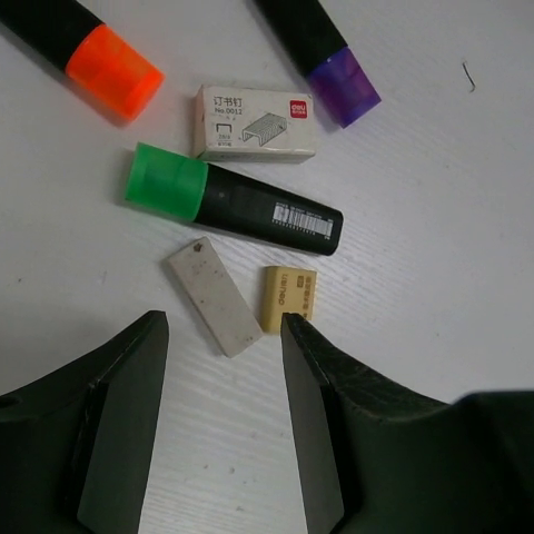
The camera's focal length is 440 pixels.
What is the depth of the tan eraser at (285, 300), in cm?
21.6
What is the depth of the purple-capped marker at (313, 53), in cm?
20.8
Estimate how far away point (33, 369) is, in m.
0.18
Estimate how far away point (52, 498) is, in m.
0.07
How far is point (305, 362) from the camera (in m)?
0.10
